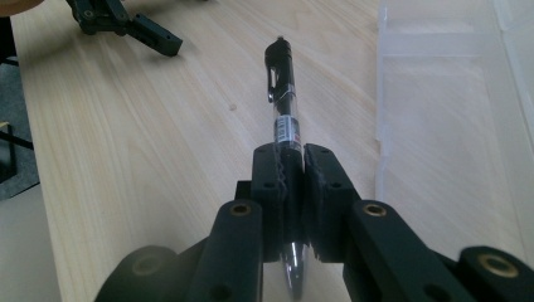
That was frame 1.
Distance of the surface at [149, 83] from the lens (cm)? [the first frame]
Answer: 23.5cm
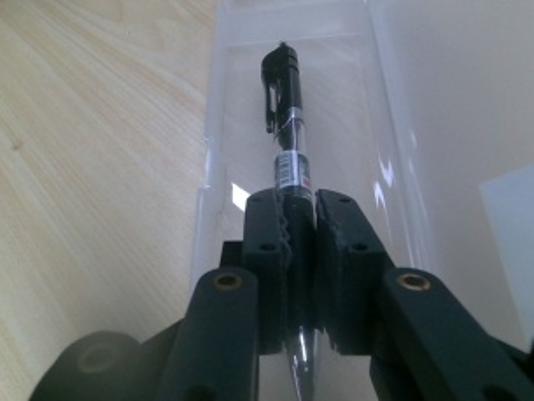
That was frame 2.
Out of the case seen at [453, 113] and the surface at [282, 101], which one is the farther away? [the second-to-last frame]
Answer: the case seen at [453, 113]
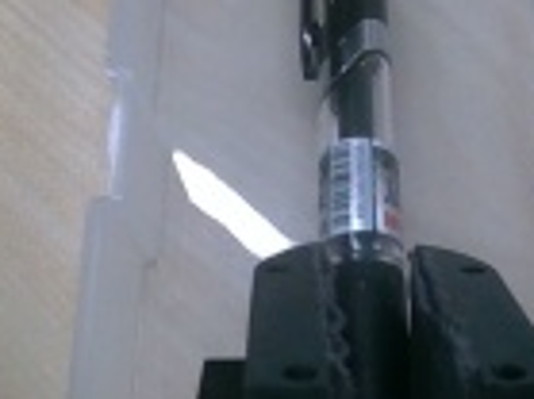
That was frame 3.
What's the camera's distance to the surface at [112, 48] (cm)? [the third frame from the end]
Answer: 27.0cm
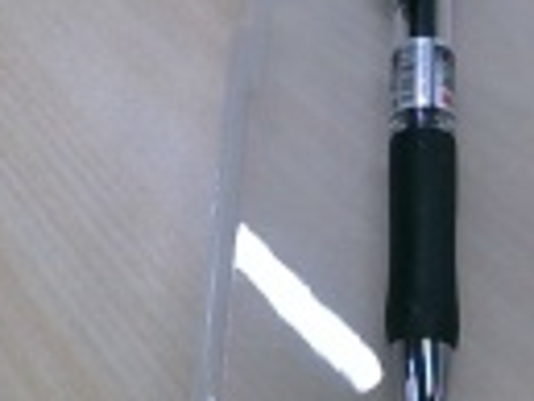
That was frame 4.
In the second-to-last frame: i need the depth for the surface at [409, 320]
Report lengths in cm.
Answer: 9.5cm
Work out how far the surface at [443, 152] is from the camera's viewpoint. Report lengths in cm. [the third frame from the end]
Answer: 15.5cm
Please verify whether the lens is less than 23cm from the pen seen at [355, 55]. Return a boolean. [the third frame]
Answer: true
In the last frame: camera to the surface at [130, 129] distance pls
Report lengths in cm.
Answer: 17.7cm
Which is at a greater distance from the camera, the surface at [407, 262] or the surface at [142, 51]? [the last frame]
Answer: the surface at [142, 51]
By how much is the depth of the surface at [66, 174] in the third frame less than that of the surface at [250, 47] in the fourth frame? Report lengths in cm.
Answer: 4.3cm
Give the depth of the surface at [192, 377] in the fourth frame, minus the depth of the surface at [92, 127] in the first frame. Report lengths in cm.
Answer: -6.7cm
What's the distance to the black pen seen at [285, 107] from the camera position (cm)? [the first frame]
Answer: 12.2cm
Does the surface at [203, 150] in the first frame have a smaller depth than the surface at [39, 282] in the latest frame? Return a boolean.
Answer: false
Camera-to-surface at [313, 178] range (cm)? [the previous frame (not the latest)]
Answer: 13.6cm
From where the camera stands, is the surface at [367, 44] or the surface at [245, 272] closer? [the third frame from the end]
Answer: the surface at [245, 272]
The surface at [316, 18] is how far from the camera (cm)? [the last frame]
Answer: 18.9cm
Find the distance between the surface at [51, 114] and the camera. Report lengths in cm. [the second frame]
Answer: 19.0cm
